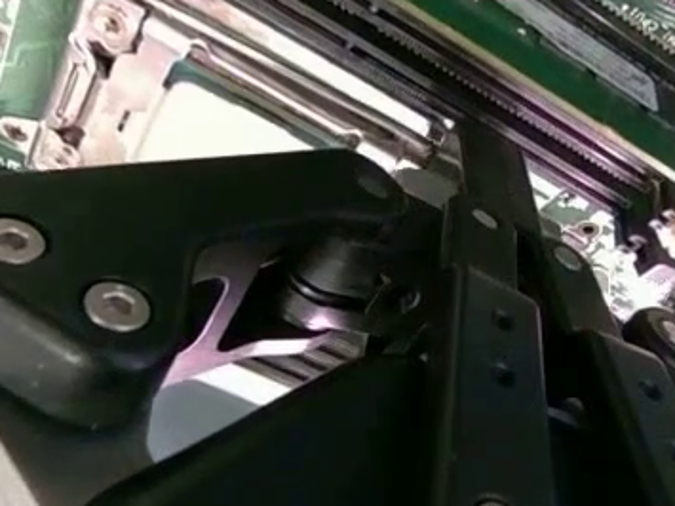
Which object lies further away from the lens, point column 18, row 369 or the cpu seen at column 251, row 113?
the cpu seen at column 251, row 113
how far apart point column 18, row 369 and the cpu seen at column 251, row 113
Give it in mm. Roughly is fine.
roughly 95 millimetres
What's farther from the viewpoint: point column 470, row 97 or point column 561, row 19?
point column 470, row 97
